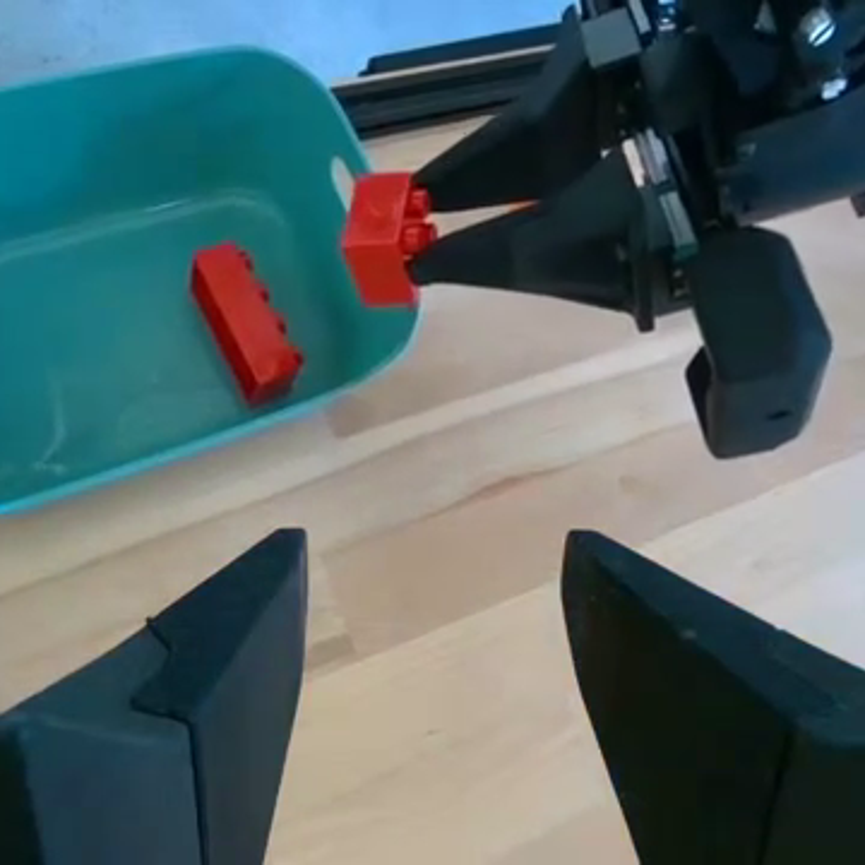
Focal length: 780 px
If the camera image were mistakenly flipped horizontally, would the red block at (231, 296) appear to the left or right of the gripper?
Answer:
right
After mirroring the image top-to-bottom, on which side of the gripper, right or left, would the red block at (231, 296) sit?
Answer:
left
